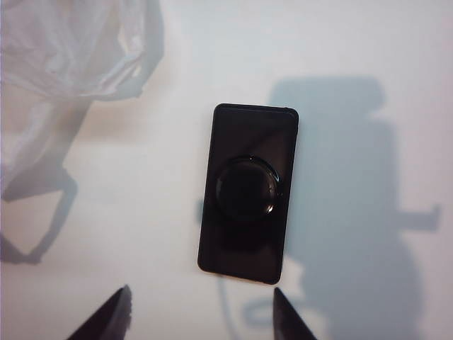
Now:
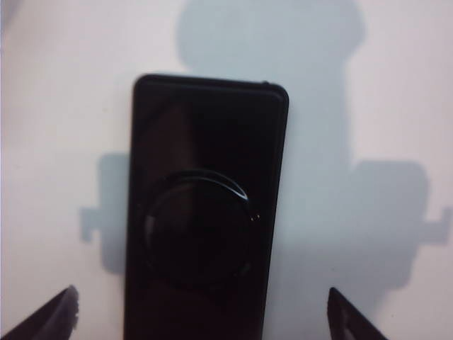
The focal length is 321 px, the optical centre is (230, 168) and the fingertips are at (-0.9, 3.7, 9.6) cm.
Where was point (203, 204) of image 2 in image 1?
[248, 174]
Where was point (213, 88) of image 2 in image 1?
[257, 110]
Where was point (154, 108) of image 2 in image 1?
[224, 121]
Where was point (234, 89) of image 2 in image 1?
[268, 111]
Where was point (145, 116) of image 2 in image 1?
[219, 126]
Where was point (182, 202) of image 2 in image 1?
[236, 173]
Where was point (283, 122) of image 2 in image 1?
[295, 129]
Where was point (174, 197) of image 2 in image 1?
[232, 170]
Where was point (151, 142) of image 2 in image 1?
[222, 139]
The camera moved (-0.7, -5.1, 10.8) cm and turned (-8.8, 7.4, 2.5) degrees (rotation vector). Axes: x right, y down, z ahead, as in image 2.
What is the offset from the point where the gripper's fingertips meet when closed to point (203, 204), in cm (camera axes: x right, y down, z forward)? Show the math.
Same point in image 1: (248, 174)
Lens distortion: small
Corrected for the turn = (248, 174) rotated by (8.8, -7.4, -2.5) degrees = (206, 124)
Parallax in y = 124 - 204 = -80 px
Pixels from centre = 124 - 168 = -44 px
Depth = (focal length · move down - pixels from centre · move ahead) / parallax = (321 · (-5.1) - (-44) · 10.8) / (-80) = (-1637.1 - (-475.2)) / (-80) = -1161.9 / (-80) = 14.5 cm
Right of the camera = (x - centre x) · depth / focal length = (203 - 230) · 14.5 / 321 = -1.2 cm
Down from the camera = (y - centre y) · depth / focal length = (204 - 168) · 14.5 / 321 = 1.6 cm
From the fingertips = (right, down, depth) - fingertips = (-1.2, 1.6, 14.5) - (-0.9, 3.7, 9.6) = (-0.3, -2.1, 4.9) cm
If I closed now, would that point be between the fingertips? no
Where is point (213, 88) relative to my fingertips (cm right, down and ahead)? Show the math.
Same point in image 1: (257, 110)
Lens distortion: small
Corrected for the turn = (257, 110) rotated by (8.8, -7.4, -2.5) degrees = (212, 57)
Parallax in y = 57 - 88 = -31 px
Pixels from centre = 57 - 168 = -111 px
Depth = (focal length · move down - pixels from centre · move ahead) / parallax = (321 · (-5.1) - (-111) · 10.8) / (-31) = (-1637.1 - (-1198.8)) / (-31) = -438.3 / (-31) = 14.1 cm
Right of the camera = (x - centre x) · depth / focal length = (213 - 230) · 14.1 / 321 = -0.7 cm
Down from the camera = (y - centre y) · depth / focal length = (88 - 168) · 14.1 / 321 = -3.5 cm
From the fingertips = (right, down, depth) - fingertips = (-0.7, -3.5, 14.1) - (-0.9, 3.7, 9.6) = (0.2, -7.2, 4.5) cm
If I closed now, would that point be between the fingertips? no
